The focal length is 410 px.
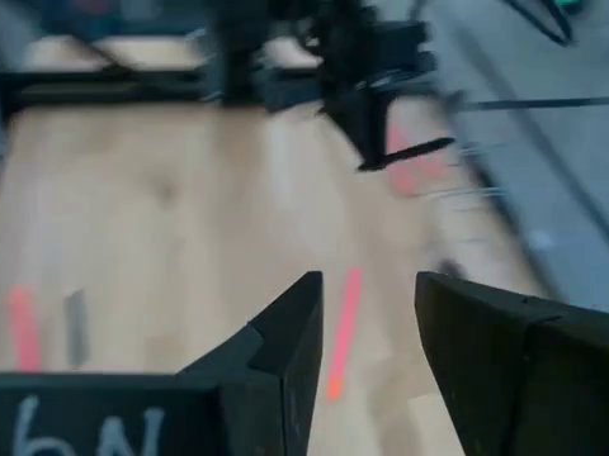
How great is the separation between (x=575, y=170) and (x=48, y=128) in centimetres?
238.1

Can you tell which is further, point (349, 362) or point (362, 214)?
point (362, 214)

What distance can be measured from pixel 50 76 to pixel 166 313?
1.575 ft

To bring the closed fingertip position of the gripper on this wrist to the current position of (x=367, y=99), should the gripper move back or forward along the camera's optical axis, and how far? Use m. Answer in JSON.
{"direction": "forward", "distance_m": 0.277}

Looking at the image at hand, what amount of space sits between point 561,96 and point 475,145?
233.3 cm

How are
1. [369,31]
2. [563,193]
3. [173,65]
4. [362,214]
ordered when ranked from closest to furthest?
1. [369,31]
2. [362,214]
3. [173,65]
4. [563,193]

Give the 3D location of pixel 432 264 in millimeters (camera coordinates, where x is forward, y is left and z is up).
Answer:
(579, -184, -52)

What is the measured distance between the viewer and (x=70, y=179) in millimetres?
601

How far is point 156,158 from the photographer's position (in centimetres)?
63.9

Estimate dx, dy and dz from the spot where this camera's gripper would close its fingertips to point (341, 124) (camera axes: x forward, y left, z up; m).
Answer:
(0.298, -0.021, 0.121)

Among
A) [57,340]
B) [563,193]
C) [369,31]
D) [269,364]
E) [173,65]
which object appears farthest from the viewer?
[563,193]

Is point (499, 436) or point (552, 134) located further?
point (552, 134)

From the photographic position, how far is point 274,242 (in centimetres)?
57.4

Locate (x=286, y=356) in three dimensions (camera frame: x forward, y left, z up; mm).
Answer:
(64, 3, -20)

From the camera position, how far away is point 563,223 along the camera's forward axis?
189.0 centimetres

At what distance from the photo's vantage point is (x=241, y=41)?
630 millimetres

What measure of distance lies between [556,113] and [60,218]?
2708mm

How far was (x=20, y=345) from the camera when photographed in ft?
1.518

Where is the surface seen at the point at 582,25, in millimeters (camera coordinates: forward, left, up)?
(3095, -2227, 1618)

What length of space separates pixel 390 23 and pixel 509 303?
0.330 metres

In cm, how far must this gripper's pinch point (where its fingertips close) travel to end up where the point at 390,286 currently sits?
45.7

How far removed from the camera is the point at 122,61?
0.664 meters

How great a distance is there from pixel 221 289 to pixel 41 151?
36.1 cm

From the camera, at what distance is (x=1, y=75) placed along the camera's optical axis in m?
0.648

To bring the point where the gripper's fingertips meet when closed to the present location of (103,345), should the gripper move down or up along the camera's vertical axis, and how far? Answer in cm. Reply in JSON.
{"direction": "down", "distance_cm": 11.4}

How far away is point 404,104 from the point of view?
2.578 feet

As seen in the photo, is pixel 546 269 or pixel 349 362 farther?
pixel 546 269
